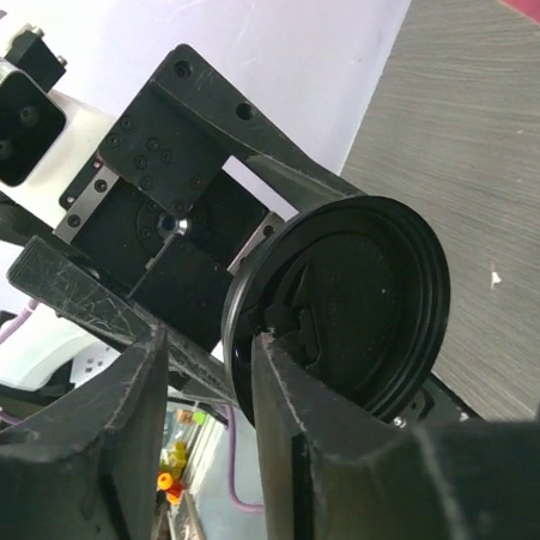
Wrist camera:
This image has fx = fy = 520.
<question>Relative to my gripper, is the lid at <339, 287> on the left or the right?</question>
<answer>right</answer>
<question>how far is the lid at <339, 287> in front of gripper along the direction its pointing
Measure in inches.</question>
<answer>1.3</answer>
